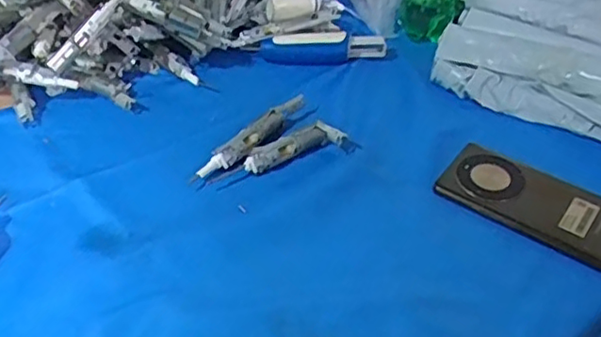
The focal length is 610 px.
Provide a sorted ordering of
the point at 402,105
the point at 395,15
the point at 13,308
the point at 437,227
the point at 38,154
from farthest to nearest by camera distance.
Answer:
the point at 395,15, the point at 402,105, the point at 38,154, the point at 437,227, the point at 13,308

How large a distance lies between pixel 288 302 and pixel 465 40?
33.2cm

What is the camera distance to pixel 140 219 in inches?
19.26

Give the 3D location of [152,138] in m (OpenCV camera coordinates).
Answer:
(-0.139, -0.028, 0.573)

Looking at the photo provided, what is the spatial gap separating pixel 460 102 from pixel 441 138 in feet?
0.199

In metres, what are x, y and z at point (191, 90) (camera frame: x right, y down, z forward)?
(-0.111, -0.079, 0.626)

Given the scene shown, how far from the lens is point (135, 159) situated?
21.76 inches

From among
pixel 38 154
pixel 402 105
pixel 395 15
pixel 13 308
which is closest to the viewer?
pixel 13 308

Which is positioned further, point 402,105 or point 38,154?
point 402,105

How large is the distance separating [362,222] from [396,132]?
0.390 ft

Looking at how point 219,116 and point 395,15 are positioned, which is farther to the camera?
point 395,15

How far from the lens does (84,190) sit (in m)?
0.517

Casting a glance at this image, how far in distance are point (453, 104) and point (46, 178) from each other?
0.386 metres

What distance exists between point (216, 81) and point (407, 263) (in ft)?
0.934

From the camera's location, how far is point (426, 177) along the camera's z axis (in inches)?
20.90

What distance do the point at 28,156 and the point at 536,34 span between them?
0.495 meters

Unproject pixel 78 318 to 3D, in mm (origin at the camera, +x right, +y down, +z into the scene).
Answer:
(-153, 104, 423)

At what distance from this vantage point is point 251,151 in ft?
1.753

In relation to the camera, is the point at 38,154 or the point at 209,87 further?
the point at 209,87

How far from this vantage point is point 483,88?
59.0 cm

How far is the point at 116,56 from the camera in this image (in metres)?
0.635

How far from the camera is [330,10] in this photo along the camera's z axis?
2.259 ft

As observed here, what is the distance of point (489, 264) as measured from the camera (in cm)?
46.2
